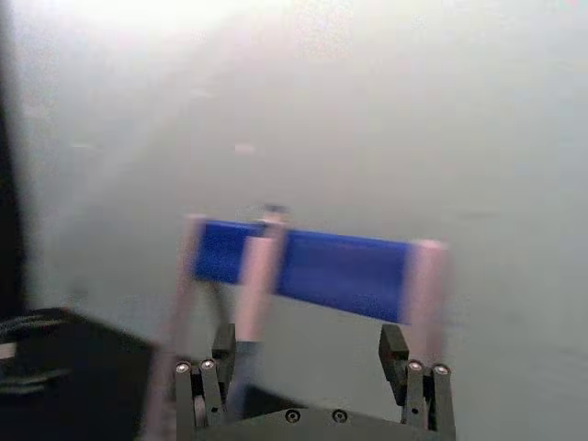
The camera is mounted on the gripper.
Between point x=24, y=167 and point x=479, y=379, the one closer to the camera is point x=479, y=379.
Subtracting the depth of point x=511, y=385 from that of point x=162, y=68 gives 22.1 cm.
The distance separating point x=163, y=425 and point x=529, y=215 is roughly 46.4 cm.
Of point x=163, y=425 and point x=529, y=215, the one nearer the lens is point x=529, y=215.
